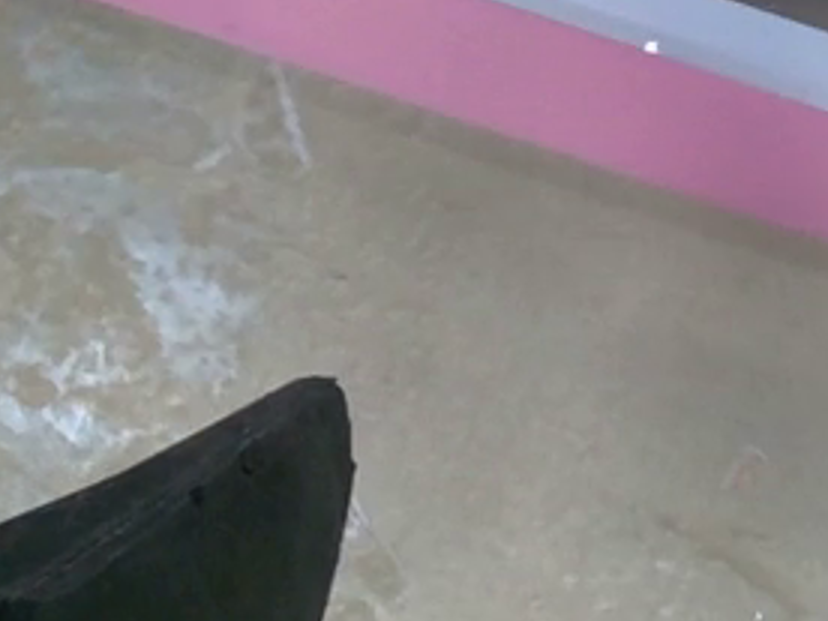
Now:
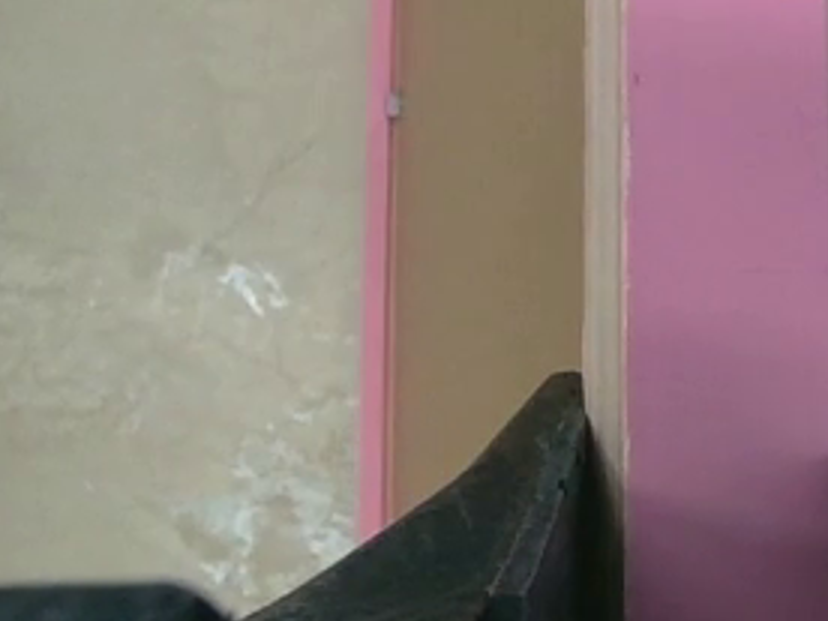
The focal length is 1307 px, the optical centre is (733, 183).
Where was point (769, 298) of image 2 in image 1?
moved
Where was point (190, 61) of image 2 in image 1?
out of view
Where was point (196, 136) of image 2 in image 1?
out of view
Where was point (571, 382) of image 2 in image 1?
on the gripper
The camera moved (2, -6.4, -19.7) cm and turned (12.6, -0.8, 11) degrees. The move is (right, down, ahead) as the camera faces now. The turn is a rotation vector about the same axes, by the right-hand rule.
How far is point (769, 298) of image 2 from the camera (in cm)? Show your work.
Match in image 1: it moved, so can't triangulate
Depth ~ 11.6 cm
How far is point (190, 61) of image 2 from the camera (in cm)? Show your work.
Match in image 1: out of view, so can't triangulate
Depth ~ 44.2 cm
